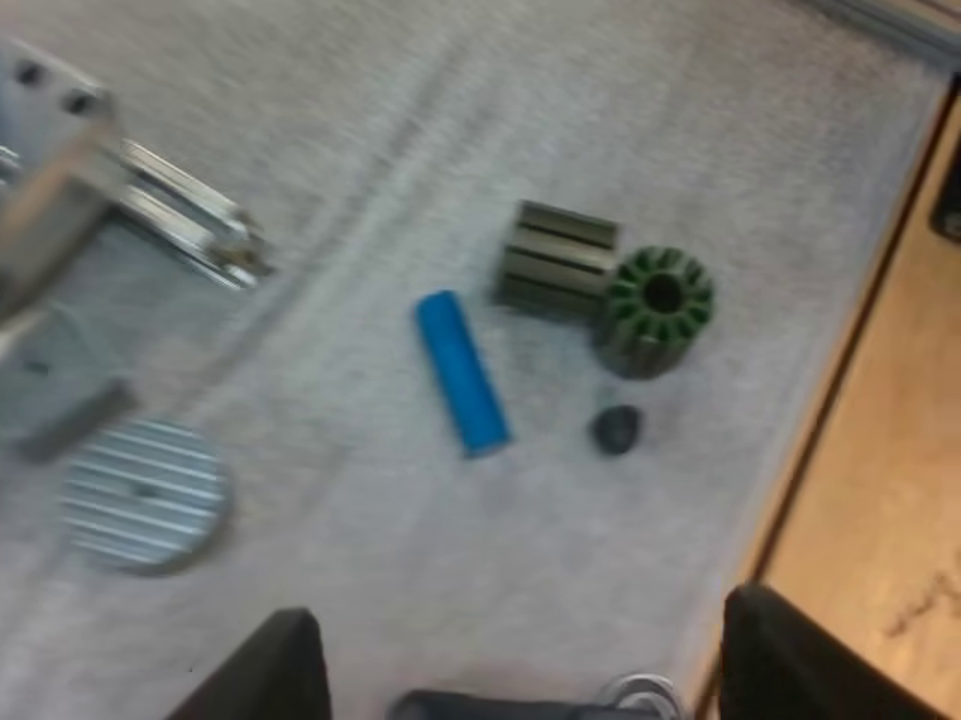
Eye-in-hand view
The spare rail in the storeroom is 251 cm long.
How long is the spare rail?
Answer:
251 cm
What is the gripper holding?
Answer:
The gripper doesn't appear to be holding anything.
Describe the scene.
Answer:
Several small objects lie on a worn grey surface, including a blue stick-shaped piece, two ridged cylinders, a small dark lump and a round slatted disc. Metal hardware is at the left, and a wooden surface runs along the right. Dark gripper fingers show at the bottom corners, and the image is rather blurry.
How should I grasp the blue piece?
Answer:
Across its narrow width, near the middle.
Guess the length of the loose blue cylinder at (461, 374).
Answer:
6.4 centimetres, roughly.
